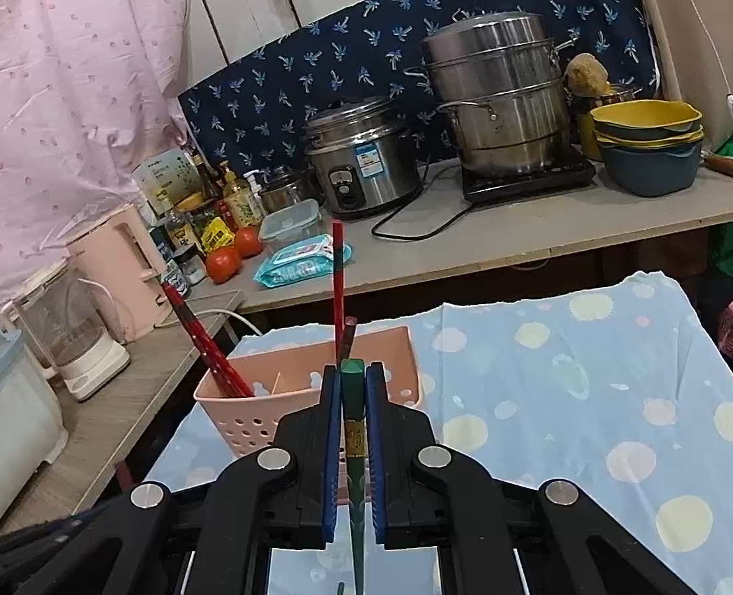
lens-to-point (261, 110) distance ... 115 centimeters.
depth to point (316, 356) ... 35 centimeters.
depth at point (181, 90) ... 117 centimeters.
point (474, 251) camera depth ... 66 centimeters.
